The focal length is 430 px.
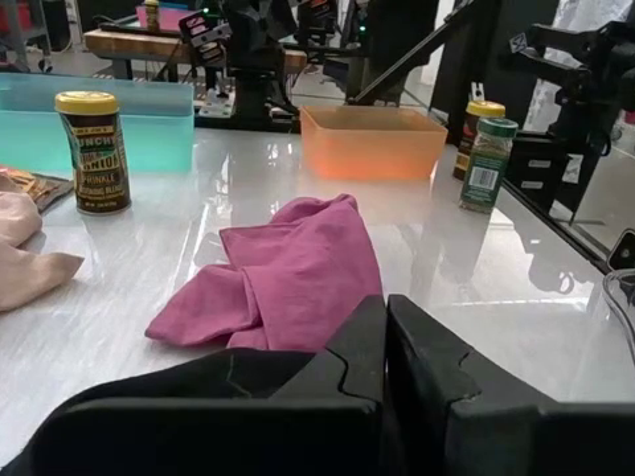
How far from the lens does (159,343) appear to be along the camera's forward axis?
0.930 feet

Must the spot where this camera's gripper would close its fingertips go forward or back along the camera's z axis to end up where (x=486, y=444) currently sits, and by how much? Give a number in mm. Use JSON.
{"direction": "back", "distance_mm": 61}

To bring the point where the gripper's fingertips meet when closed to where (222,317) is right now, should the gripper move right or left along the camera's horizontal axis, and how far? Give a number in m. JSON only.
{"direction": "left", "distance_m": 0.078}

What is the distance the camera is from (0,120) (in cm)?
46.5

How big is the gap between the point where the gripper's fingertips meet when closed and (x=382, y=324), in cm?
2.5

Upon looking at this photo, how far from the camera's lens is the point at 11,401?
239 mm

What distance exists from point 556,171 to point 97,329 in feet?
2.648

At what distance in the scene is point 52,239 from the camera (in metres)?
0.379

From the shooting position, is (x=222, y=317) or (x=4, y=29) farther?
(x=4, y=29)

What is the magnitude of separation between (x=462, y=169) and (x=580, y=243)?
198 mm

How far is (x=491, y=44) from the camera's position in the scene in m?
0.678

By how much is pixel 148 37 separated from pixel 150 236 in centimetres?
154.6

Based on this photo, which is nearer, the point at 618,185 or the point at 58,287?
the point at 58,287

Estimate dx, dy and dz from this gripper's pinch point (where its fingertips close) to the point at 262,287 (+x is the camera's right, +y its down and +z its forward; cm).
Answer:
(-5.3, 1.2, 16.9)

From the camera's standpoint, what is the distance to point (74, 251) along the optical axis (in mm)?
367

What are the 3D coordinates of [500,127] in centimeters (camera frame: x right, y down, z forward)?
(20.3, -12.3, 46.1)

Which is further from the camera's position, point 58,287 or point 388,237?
point 388,237

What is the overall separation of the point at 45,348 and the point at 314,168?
39.2 cm

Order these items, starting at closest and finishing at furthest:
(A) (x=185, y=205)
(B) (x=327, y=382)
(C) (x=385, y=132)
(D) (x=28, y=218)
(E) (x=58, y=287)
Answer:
(B) (x=327, y=382) → (E) (x=58, y=287) → (D) (x=28, y=218) → (A) (x=185, y=205) → (C) (x=385, y=132)

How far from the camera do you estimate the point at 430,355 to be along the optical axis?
0.070 meters

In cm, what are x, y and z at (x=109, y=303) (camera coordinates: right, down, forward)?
(-14.7, 4.6, 31.3)

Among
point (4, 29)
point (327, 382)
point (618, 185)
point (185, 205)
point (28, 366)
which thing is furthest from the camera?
point (4, 29)

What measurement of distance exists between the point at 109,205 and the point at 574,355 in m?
0.432

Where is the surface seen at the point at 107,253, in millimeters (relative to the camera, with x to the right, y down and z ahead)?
(-173, 13, 368)

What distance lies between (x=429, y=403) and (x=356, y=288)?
0.802 ft

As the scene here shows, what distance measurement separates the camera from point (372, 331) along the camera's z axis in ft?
0.263

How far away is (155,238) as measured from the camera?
39.6 centimetres
